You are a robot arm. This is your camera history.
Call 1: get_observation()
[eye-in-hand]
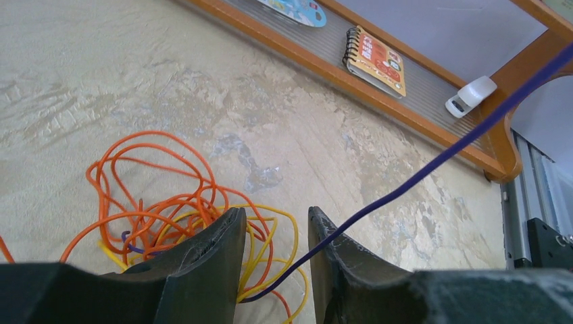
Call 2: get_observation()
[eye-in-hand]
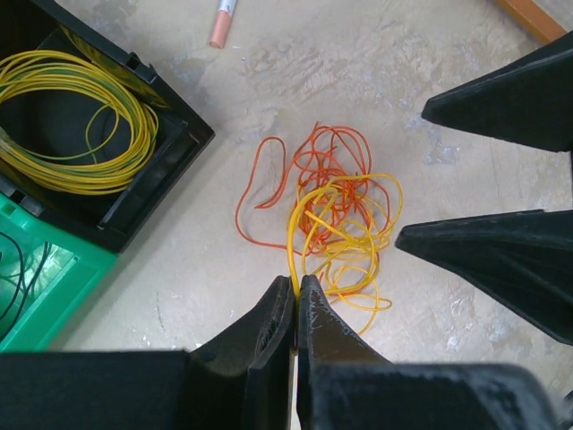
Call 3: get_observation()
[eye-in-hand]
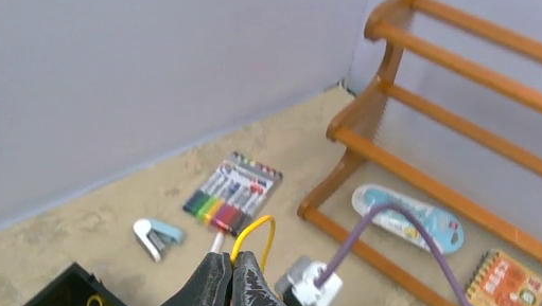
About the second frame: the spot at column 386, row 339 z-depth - 32.9 centimetres
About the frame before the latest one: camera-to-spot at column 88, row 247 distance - 28.4 centimetres
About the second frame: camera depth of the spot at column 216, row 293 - 33.0 centimetres
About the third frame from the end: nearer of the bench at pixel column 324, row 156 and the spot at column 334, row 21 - the bench at pixel column 324, row 156
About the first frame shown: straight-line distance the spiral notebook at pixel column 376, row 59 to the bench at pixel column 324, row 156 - 17.0 centimetres
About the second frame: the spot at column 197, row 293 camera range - 33.0 centimetres
